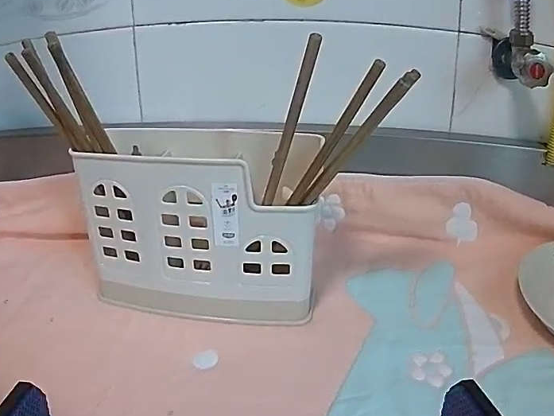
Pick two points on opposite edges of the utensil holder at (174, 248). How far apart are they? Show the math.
Real span: about 15.5 cm
Edges: (192, 317), (196, 130)
Span in the image = sqrt((196 - 192)^2 + (317 - 130)^2) = 187 px
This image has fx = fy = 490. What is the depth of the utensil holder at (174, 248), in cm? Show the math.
Depth = focal length * real span / span in the image = 490 * 15.5 / 187 = 40.6 cm
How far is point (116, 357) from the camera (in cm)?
36.7
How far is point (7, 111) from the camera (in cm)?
52.8
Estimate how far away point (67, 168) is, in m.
0.52
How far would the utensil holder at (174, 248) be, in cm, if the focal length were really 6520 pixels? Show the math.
Depth = focal length * real span / span in the image = 6520 * 15.5 / 187 = 540.4 cm
